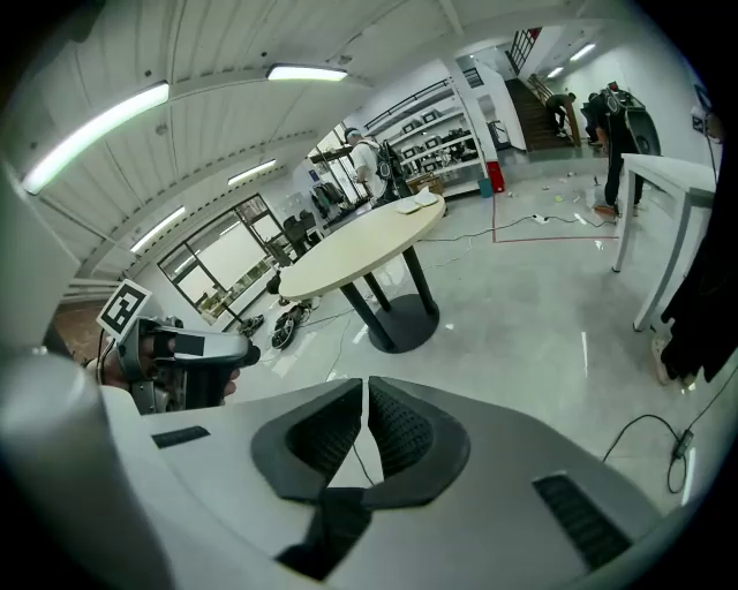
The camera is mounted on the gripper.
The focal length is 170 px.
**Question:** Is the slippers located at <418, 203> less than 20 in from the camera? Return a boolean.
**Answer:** False

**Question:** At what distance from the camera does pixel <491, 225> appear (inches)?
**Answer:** 67.1 in.

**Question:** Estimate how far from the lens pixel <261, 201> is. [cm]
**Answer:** 481.3 cm.

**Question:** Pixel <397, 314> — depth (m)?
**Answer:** 1.415 m.

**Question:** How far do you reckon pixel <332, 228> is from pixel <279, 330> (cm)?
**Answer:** 469.5 cm.

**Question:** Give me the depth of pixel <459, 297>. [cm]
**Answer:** 121.5 cm.

